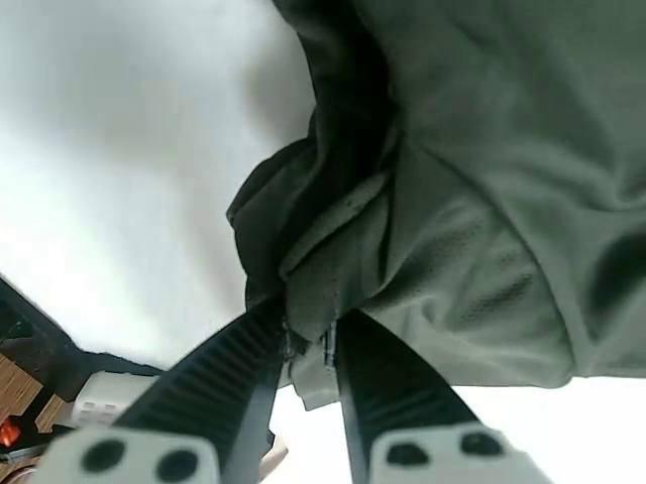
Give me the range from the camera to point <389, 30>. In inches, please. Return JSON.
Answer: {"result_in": 4.5}
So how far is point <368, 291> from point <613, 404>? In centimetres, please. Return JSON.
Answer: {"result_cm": 13.7}
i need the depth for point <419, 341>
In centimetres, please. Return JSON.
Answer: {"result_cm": 15.8}
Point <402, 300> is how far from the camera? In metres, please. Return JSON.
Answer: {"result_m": 0.142}
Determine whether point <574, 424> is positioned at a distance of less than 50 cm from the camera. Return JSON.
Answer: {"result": true}
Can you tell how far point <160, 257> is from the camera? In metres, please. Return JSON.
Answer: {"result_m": 0.177}
